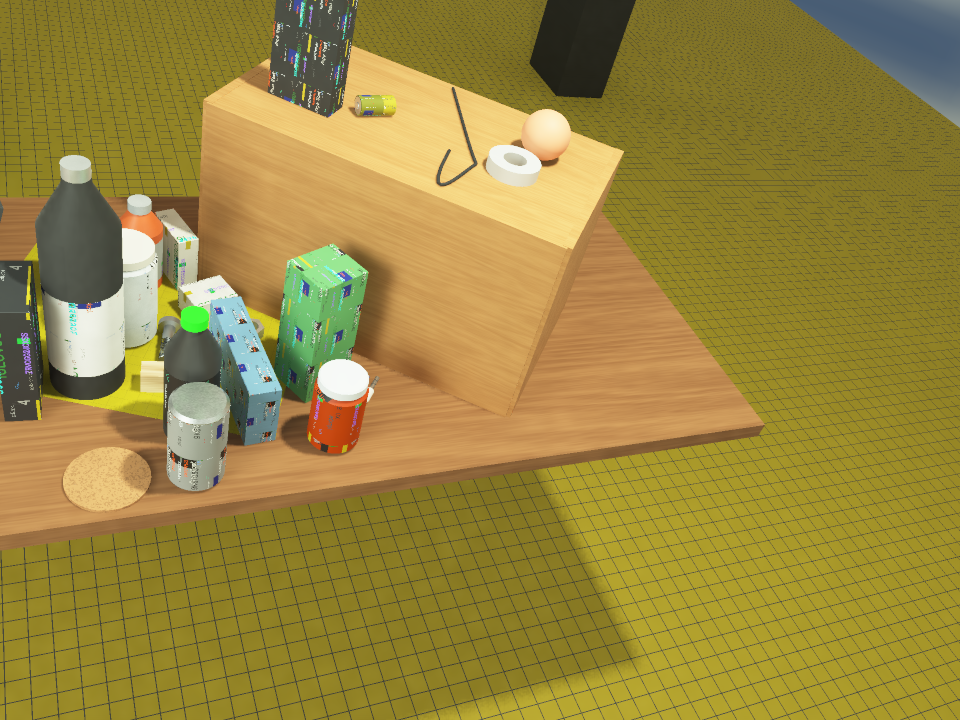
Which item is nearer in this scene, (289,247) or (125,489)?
(125,489)

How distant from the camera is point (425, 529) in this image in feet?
7.091

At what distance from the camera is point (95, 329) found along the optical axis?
3.468 feet

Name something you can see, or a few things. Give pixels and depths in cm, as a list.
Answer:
- box (245, 371): 109.8 cm
- bolt (167, 331): 121.3 cm

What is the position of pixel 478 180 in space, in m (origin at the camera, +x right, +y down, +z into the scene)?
(-0.002, -0.228, 1.158)

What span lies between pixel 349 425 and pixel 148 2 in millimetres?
3395

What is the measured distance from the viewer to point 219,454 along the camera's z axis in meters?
1.040

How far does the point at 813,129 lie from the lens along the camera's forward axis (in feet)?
14.980

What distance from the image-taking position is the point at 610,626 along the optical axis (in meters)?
2.083

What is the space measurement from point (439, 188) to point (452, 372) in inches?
10.59

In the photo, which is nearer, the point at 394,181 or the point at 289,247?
the point at 394,181

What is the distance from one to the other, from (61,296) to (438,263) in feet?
1.452

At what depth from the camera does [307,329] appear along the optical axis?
44.78 inches

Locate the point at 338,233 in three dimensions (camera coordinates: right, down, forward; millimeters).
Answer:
(-185, -165, 1190)

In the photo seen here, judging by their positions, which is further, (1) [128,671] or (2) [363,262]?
(1) [128,671]

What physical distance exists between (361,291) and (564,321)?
43.8 centimetres

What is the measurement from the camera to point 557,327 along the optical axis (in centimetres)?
146.1

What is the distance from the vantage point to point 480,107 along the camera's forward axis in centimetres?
131.1
